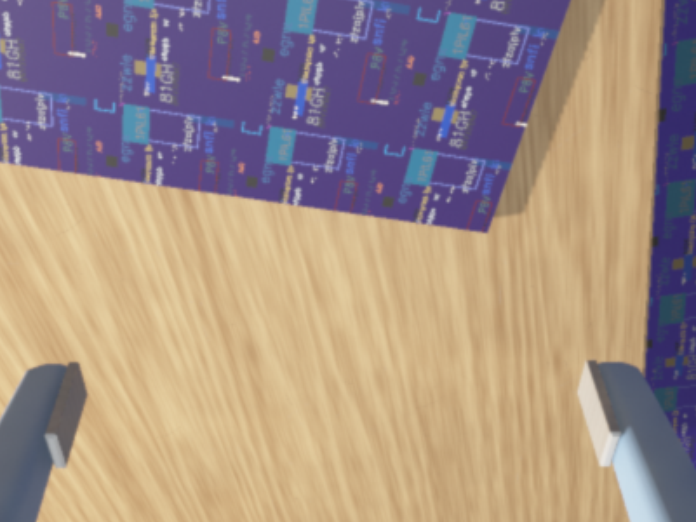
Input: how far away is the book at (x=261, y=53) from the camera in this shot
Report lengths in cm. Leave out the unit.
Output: 33.2
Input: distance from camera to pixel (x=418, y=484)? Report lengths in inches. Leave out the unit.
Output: 20.7
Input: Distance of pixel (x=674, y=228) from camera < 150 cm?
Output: Yes.
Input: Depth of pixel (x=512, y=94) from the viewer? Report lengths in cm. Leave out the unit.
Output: 34.4
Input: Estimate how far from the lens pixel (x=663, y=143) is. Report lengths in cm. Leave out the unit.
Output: 110.0
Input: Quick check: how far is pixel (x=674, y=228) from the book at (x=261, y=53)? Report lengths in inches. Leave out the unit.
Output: 38.8
